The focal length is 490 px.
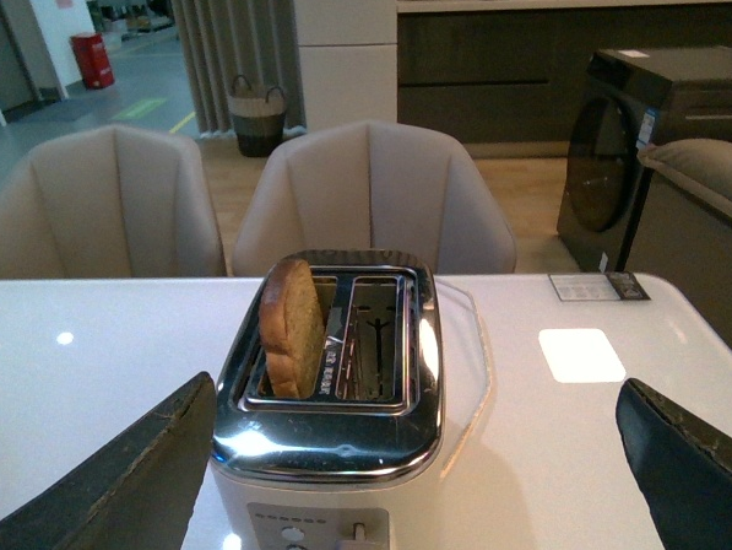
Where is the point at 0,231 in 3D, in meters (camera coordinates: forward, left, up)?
(0.892, 0.663, 0.079)

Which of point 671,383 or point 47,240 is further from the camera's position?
point 47,240

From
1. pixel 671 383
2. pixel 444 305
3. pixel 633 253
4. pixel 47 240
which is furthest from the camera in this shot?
pixel 633 253

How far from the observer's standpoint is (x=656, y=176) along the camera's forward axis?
1.604m

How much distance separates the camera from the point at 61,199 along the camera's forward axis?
3.131ft

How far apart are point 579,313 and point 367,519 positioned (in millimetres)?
519

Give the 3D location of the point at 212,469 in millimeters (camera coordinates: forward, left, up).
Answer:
(292, 92, -117)

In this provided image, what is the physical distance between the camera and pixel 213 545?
42.2cm

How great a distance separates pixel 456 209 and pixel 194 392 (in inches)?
33.12

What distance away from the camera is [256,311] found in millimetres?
403

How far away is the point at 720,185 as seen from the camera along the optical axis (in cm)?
130.4

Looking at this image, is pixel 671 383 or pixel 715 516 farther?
pixel 671 383

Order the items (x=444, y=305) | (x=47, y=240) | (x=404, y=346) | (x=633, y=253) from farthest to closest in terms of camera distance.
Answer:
(x=633, y=253)
(x=47, y=240)
(x=444, y=305)
(x=404, y=346)

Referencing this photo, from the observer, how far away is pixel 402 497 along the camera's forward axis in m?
0.280

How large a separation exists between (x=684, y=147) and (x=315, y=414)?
1.617m

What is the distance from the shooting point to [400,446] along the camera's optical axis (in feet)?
0.904

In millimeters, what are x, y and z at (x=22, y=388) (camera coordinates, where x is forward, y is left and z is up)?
(597, 420, -139)

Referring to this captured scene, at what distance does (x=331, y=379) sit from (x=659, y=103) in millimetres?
1731

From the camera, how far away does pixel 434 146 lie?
0.907 metres

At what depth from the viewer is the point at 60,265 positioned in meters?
0.984

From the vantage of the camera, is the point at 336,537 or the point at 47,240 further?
the point at 47,240

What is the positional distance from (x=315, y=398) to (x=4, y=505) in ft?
1.220
